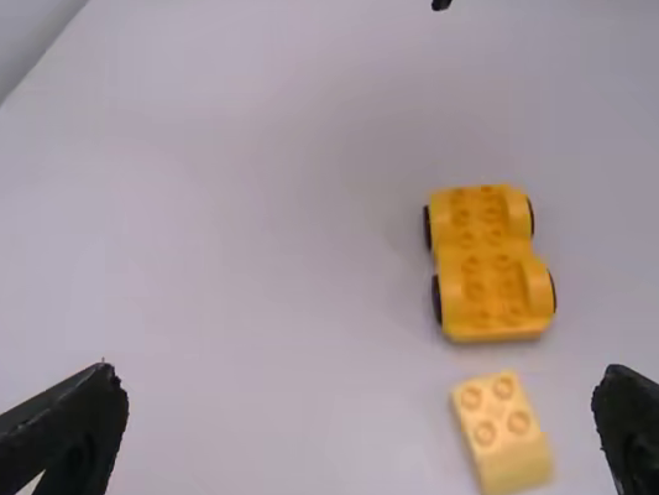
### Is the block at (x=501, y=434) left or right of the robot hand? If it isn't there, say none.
Right.

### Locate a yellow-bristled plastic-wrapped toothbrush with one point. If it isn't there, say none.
none

